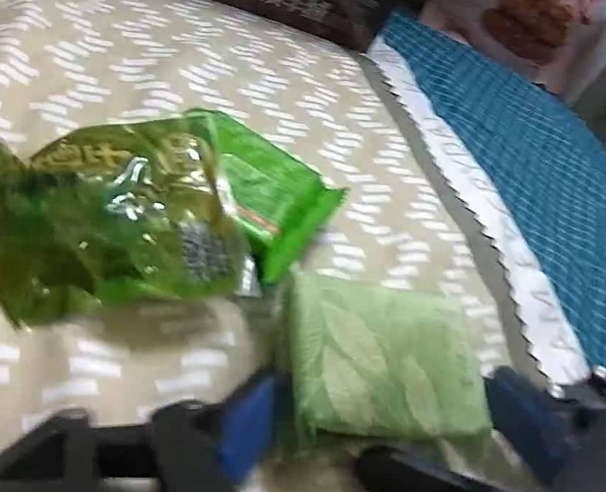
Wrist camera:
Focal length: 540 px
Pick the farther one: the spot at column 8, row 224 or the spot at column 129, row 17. the spot at column 129, row 17
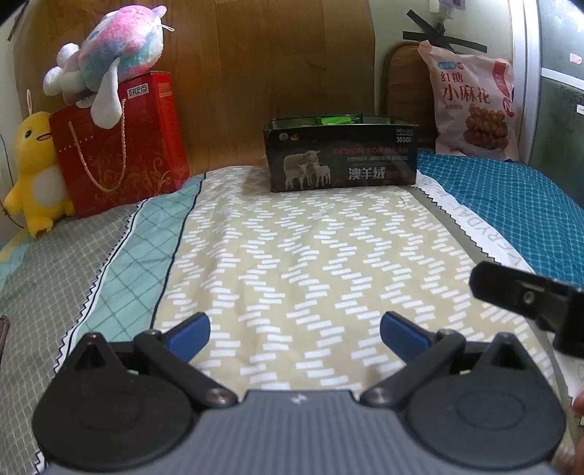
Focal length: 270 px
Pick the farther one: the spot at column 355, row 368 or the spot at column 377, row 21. the spot at column 377, row 21
